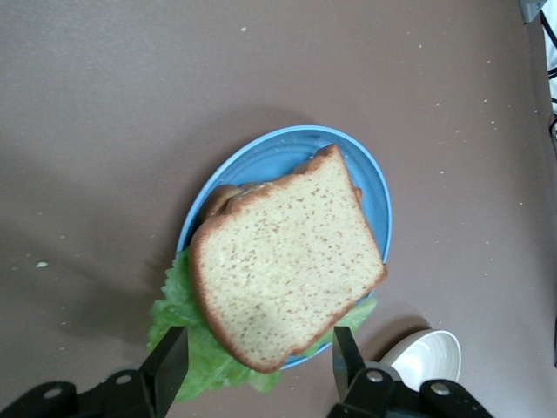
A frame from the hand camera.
**From the camera, how far is pixel (173, 362), in inches? Number only.**
5.4

**Pixel (284, 402) is how far from the camera, in inches? Number only.**
12.9

**Which is more close to camera, pixel (504, 207) or pixel (323, 142)?**
pixel (323, 142)

**Guess how far pixel (312, 326) is from the lens. In inches, please. Number only.**
9.1

**What's the z-distance of pixel (145, 117) from the camera, in inches? Number only.**
7.9

**Work out how far pixel (64, 346) is from the camera's viewpoint. In inches, please. Number only.**
8.1

**If you stretched a string from pixel (312, 326) straight to pixel (173, 362), how long would it be, in inches? Number only.**
4.6

